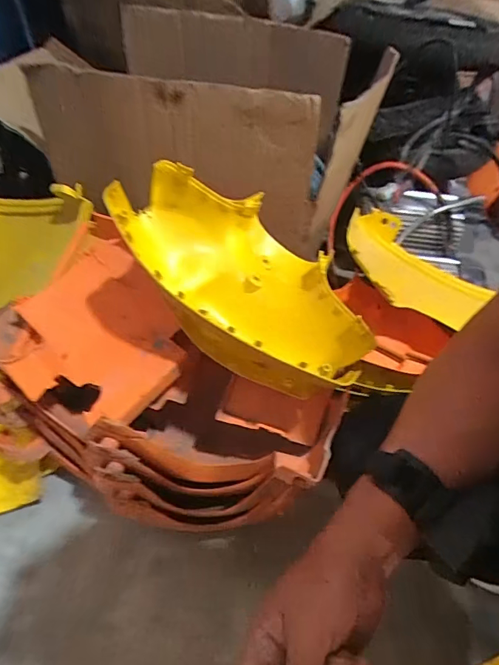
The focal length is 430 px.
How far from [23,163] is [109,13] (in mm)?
415

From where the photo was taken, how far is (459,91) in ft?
2.989

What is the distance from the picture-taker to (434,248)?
829 millimetres

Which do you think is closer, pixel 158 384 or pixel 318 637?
pixel 318 637

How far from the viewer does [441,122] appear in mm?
806

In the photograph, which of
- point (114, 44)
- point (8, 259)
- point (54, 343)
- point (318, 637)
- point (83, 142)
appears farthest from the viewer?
point (114, 44)

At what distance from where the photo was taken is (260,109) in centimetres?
54.9

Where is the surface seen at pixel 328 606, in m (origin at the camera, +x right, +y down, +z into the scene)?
(0.051, 0.178, 0.280)

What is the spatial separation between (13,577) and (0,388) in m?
0.288

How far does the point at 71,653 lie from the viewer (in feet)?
1.906

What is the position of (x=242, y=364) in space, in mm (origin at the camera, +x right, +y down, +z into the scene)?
(-8, 37, 501)

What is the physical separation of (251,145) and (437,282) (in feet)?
1.250

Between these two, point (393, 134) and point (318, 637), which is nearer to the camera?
point (318, 637)

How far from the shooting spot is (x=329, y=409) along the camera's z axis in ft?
1.728

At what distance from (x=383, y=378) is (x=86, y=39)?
0.924m

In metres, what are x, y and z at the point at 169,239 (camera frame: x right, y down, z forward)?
(-0.095, -0.110, 0.508)

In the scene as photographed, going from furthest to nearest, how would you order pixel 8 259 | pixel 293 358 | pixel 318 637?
pixel 8 259
pixel 293 358
pixel 318 637

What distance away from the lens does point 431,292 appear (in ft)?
2.323

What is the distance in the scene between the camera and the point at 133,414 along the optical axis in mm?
506

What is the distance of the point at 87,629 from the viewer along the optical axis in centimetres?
60.0

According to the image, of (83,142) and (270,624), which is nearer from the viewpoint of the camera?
(270,624)

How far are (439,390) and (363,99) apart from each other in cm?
40.4

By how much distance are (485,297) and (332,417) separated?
39.8cm
